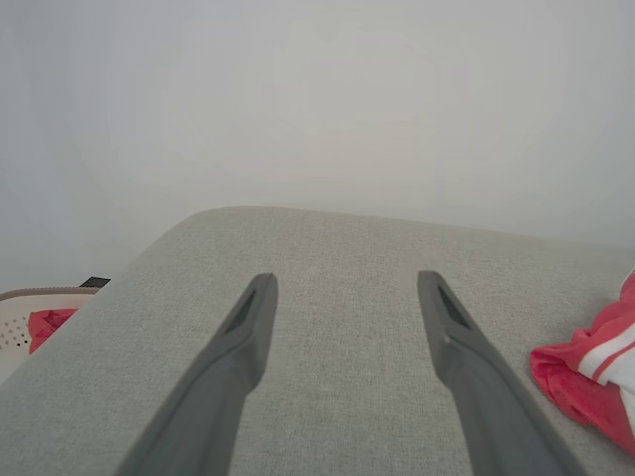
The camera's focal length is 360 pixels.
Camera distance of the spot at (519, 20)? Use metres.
The spot at (519, 20) sits about 0.453 m away.
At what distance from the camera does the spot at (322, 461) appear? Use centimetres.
Depth: 21.0 cm.
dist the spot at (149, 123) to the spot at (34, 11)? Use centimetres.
About 21.5 cm.
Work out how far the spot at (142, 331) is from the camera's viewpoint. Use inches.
I'd say 12.4 in.
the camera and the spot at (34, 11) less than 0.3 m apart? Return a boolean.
false
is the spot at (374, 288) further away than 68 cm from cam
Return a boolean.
false
